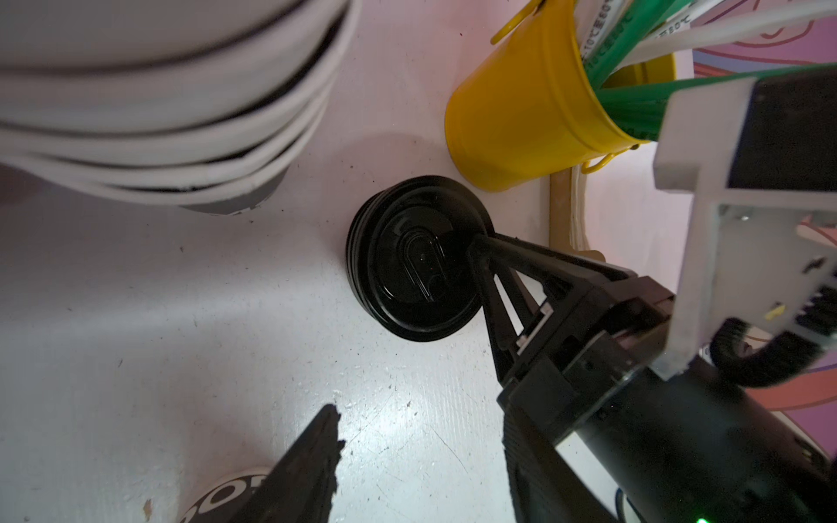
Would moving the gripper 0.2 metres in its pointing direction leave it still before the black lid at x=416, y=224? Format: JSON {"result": false}
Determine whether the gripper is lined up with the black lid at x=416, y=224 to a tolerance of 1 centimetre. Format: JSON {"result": false}
